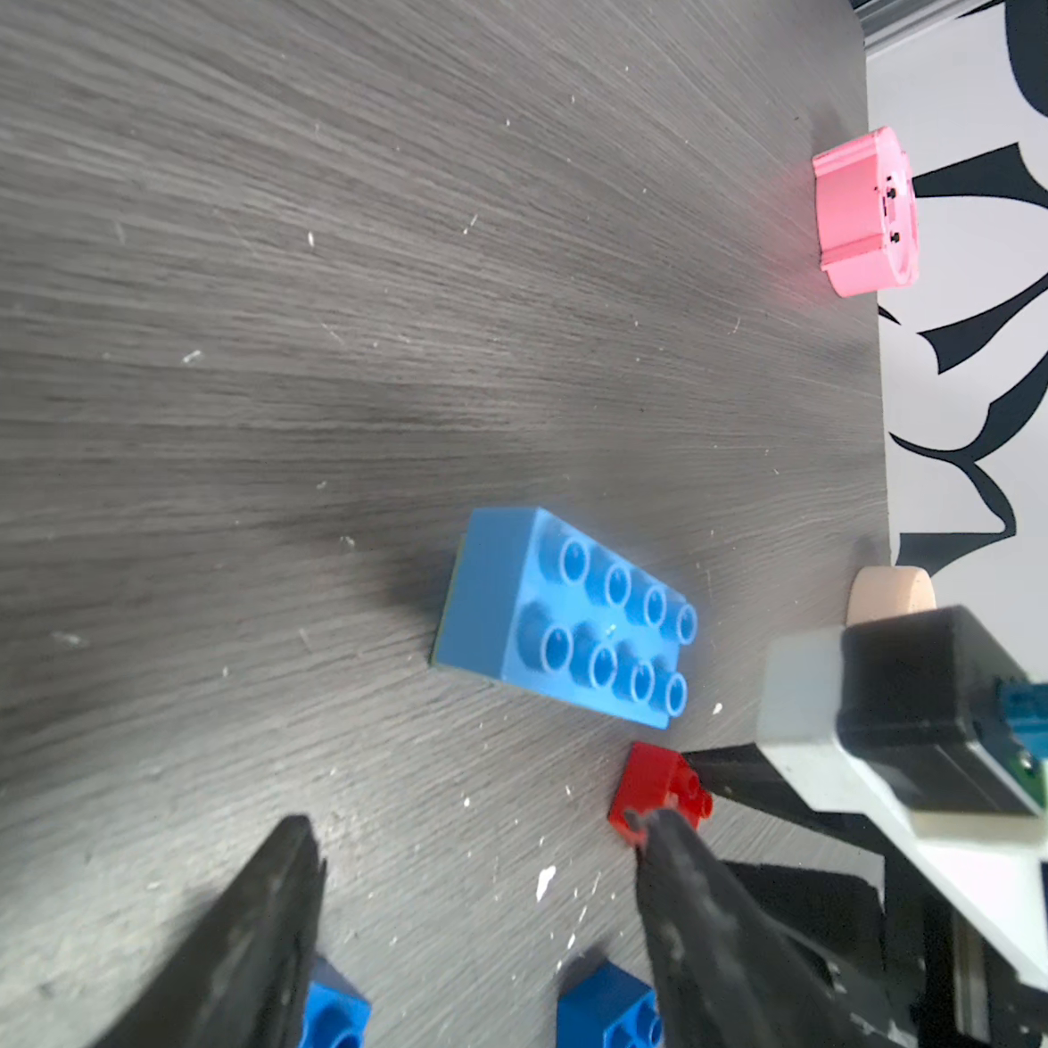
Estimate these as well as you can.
**To get the top blue brick at pixel <557, 621> over to the pink round toy, would it have to go right or left in the image?**
right

**Thinking about the top blue brick at pixel <557, 621>, would the pink round toy need to go farther away from the camera or closer to the camera to end up in the same spot?**
closer

**Is the top blue brick at pixel <557, 621> slimmer than 7.4 centimetres? Answer yes or no.**
yes

**Vertically in the frame, which direction is the top blue brick at pixel <557, 621> from the pink round toy: down or up?**
down

